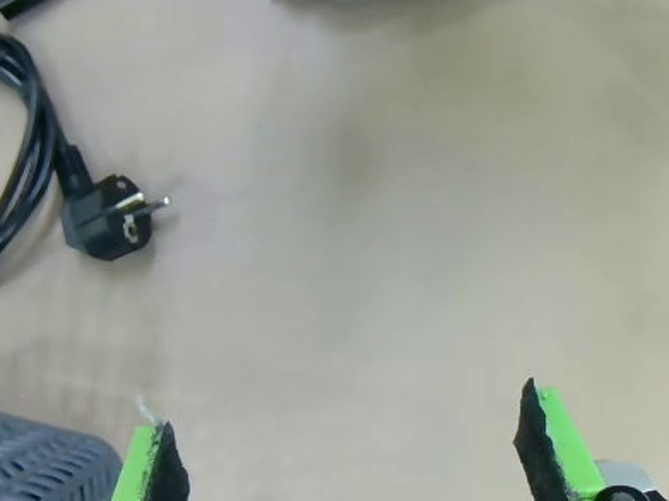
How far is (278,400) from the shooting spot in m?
0.296

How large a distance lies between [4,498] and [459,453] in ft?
0.687

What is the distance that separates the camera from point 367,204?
0.976 ft

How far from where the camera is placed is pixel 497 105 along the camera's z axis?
0.297 metres

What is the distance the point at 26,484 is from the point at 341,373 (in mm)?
154

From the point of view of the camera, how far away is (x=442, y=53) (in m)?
0.299

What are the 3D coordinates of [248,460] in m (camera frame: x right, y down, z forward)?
(-0.043, 0.105, 0.296)

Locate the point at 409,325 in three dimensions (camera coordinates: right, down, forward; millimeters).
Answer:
(36, 36, 295)

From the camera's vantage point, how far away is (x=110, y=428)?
0.299 meters

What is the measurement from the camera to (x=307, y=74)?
11.82 inches

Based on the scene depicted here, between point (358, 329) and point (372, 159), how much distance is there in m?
0.082

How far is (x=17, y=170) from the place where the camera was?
0.916 ft

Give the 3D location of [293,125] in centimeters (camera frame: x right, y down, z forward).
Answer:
(-2.0, -6.1, 30.0)

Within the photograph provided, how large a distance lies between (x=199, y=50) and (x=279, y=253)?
11.3cm

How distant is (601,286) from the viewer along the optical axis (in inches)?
11.54

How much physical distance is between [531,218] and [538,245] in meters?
0.014

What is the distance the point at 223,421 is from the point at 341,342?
7.1cm

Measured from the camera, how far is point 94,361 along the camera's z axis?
0.300 m
